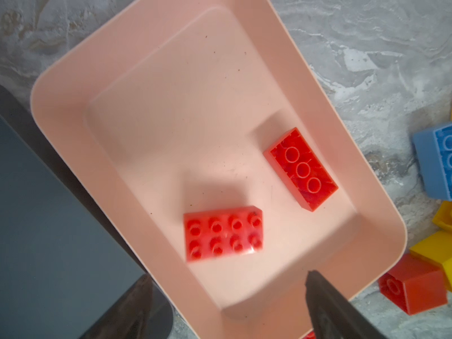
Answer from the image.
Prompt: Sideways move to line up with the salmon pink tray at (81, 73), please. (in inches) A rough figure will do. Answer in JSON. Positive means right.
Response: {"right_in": -4}

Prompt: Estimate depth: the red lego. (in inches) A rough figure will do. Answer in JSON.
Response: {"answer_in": 6}

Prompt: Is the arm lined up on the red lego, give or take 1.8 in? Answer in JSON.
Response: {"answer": true}

